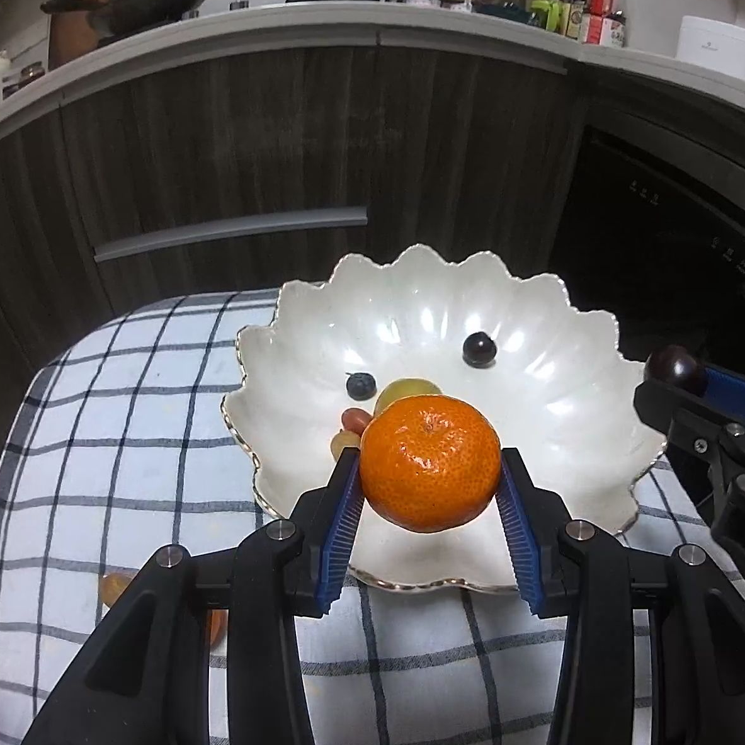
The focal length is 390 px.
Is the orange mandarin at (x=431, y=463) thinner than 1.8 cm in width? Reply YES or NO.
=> NO
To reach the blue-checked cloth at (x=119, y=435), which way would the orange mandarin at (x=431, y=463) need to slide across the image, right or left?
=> left
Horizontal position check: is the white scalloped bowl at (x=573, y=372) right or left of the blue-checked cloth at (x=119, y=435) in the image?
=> right
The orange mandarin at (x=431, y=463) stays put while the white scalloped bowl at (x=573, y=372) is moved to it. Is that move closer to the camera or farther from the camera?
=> closer
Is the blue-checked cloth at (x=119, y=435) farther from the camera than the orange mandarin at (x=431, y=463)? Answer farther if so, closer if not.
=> farther
